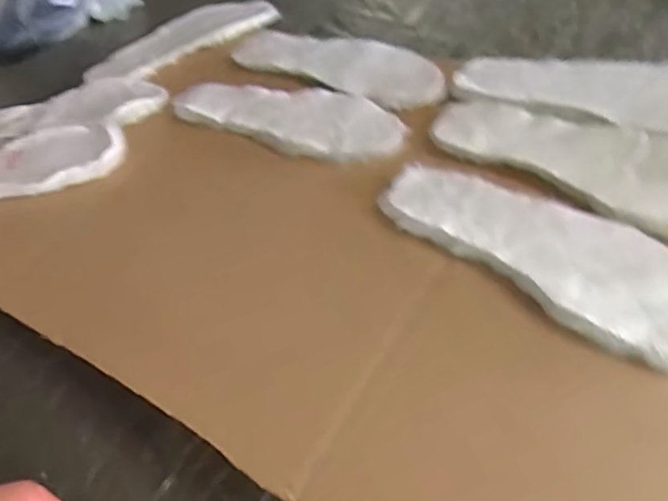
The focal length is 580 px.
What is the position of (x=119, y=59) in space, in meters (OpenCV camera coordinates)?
(-0.295, -0.263, 0.779)

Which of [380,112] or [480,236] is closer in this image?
[480,236]

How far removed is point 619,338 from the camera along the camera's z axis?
40.5cm

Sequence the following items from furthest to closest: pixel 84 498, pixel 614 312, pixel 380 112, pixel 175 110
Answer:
pixel 175 110
pixel 380 112
pixel 84 498
pixel 614 312

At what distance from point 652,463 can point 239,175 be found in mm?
442

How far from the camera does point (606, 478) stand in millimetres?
367

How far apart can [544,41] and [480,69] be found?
1.042 ft

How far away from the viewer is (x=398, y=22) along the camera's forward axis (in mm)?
918

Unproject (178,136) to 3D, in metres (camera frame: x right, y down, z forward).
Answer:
(-0.183, -0.134, 0.670)

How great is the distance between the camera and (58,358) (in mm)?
537

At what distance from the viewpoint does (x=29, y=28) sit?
2.714 ft

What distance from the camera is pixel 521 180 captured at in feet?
1.704

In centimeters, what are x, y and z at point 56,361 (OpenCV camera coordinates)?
(-26.3, 10.6, 53.6)

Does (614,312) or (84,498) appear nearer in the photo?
(614,312)

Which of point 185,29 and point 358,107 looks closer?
point 358,107

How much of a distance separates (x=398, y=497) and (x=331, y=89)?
1.473 ft

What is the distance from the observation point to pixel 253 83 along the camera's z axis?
0.713 metres

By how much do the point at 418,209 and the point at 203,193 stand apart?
9.49 inches

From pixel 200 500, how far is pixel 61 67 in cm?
71.6

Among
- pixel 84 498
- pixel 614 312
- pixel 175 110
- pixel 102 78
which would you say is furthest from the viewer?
pixel 102 78

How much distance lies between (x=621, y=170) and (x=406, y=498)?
331 millimetres

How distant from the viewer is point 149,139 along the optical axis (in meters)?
0.673

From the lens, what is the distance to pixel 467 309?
460 millimetres
